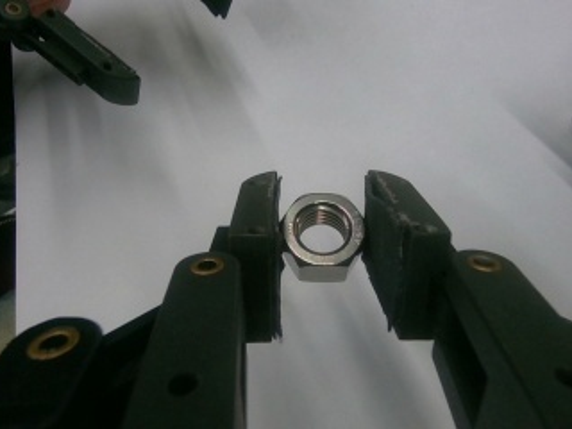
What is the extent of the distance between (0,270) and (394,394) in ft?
0.997

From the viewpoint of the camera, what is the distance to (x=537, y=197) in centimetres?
14.1

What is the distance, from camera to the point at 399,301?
0.076 meters

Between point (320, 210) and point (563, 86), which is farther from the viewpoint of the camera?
point (563, 86)

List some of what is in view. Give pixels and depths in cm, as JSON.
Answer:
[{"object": "steel hex nut", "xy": [322, 235], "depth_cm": 15.6}]

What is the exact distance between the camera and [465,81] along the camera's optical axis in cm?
17.5

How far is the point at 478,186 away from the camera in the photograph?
14.9cm

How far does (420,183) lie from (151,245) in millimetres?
122

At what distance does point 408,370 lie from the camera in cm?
12.6

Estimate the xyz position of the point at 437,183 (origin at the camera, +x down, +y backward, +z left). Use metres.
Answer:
(-0.013, -0.155, -0.061)

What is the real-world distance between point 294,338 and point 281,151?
3.44 inches

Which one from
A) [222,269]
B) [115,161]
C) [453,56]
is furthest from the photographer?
[115,161]

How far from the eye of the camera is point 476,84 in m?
0.172

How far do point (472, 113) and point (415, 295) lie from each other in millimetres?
122

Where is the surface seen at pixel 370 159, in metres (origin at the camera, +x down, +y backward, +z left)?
(-0.024, -0.169, -0.037)

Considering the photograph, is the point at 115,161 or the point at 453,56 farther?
the point at 115,161

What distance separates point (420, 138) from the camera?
0.167 metres

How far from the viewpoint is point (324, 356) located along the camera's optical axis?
135 mm
